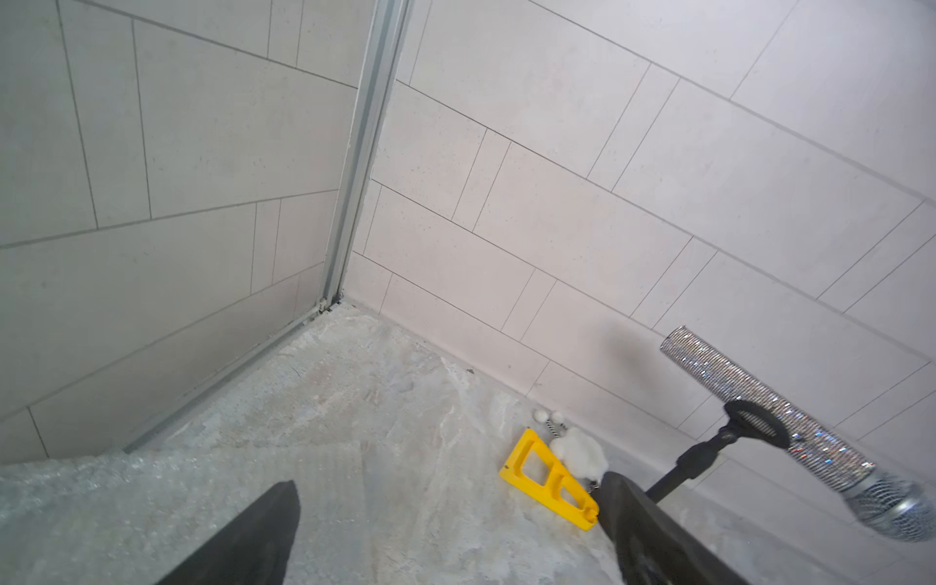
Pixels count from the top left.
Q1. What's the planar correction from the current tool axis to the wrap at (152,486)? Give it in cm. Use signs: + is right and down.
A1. -23.9, 14.8

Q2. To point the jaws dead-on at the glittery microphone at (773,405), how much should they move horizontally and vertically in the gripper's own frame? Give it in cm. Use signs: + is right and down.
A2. 34.1, 16.6

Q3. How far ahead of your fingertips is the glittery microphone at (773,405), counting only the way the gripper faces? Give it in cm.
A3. 20.3

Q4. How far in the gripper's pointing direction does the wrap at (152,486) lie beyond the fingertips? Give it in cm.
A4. 10.3

